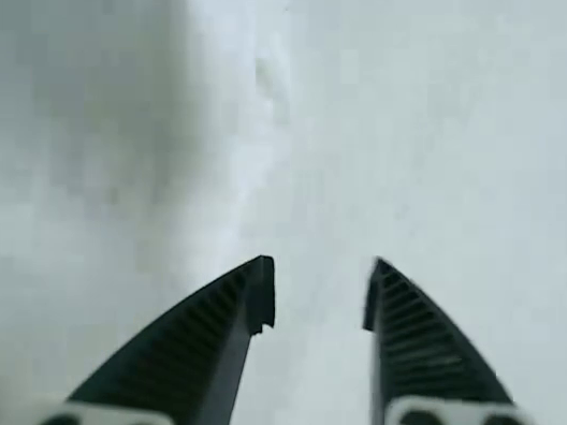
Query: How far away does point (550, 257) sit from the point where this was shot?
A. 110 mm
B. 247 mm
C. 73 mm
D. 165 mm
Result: B. 247 mm
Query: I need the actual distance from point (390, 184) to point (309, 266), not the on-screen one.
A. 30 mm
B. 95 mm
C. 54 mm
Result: C. 54 mm
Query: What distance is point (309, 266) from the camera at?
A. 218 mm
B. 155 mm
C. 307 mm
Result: A. 218 mm
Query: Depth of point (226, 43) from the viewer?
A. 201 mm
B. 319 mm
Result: A. 201 mm
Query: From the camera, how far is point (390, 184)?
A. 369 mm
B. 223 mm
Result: B. 223 mm
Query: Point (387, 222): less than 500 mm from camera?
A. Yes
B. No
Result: A. Yes
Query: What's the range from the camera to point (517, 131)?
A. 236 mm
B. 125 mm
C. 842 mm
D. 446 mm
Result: A. 236 mm
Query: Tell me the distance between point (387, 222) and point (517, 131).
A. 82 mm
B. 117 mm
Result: A. 82 mm
